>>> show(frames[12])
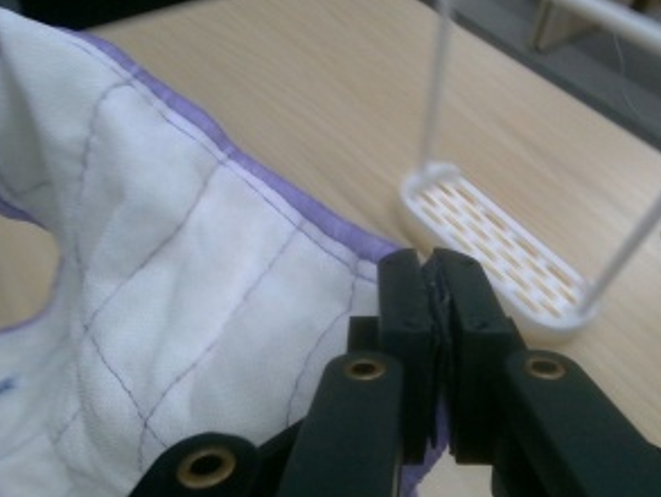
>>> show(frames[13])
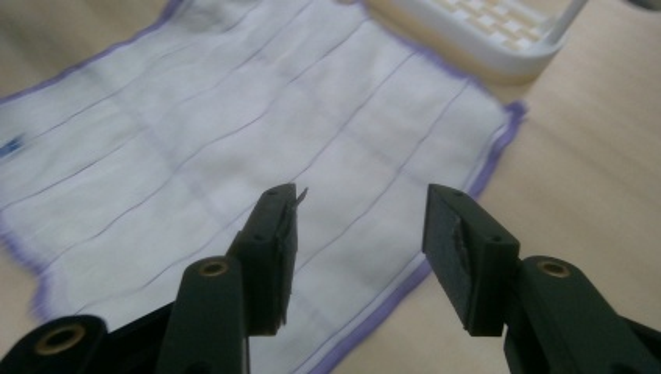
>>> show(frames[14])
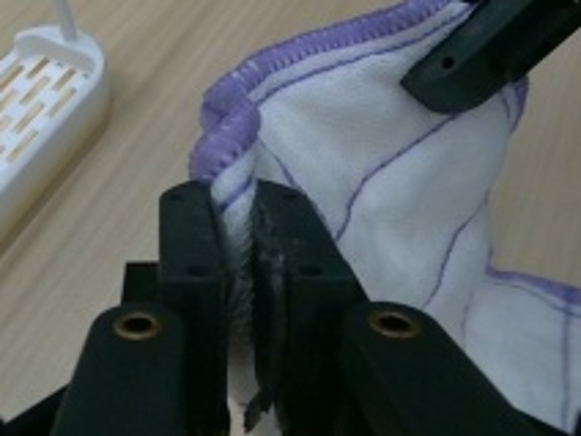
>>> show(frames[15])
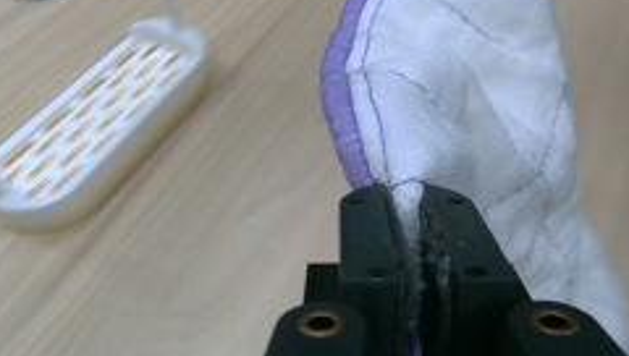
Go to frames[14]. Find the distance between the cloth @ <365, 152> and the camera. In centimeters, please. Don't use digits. fifteen centimetres
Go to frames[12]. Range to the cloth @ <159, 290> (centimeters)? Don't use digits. sixteen centimetres
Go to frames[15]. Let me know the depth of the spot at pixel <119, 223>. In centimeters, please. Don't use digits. thirty-three centimetres
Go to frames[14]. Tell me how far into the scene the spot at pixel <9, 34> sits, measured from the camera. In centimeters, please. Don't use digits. thirty-two centimetres
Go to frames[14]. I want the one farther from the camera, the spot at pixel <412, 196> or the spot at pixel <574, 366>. the spot at pixel <574, 366>
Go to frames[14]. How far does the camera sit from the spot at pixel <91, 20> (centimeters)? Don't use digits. thirty-three centimetres
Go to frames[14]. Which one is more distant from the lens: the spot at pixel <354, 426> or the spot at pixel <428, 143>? the spot at pixel <428, 143>
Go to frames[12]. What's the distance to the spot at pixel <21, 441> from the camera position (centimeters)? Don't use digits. twenty-eight centimetres
